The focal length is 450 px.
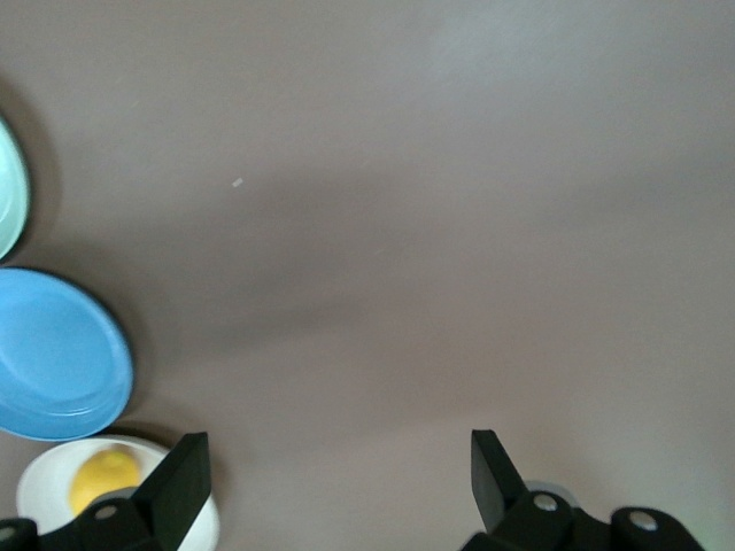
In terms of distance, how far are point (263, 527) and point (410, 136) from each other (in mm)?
505

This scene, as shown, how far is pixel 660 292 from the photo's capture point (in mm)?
437

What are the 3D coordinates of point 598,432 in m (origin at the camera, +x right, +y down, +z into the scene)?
(0.257, 0.174, 0.496)

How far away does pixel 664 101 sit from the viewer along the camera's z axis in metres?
0.377

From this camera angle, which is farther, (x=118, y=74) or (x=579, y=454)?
(x=579, y=454)

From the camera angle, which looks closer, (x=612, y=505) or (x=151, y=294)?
(x=151, y=294)

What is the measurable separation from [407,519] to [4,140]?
0.583 metres

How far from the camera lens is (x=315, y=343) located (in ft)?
1.536

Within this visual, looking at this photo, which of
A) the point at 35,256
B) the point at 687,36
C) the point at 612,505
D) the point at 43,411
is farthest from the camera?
the point at 612,505

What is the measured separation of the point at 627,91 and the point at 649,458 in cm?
40.3

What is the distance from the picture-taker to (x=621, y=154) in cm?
39.3

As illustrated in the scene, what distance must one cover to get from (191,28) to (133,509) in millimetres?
387

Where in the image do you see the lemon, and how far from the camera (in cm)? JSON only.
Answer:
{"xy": [103, 478], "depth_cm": 48.5}

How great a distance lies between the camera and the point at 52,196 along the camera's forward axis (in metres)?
0.423

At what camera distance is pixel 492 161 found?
15.69 inches

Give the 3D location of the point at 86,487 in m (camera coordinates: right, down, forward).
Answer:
(-0.312, 0.231, 0.483)

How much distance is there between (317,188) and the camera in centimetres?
41.3

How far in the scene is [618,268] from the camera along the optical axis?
1.409ft
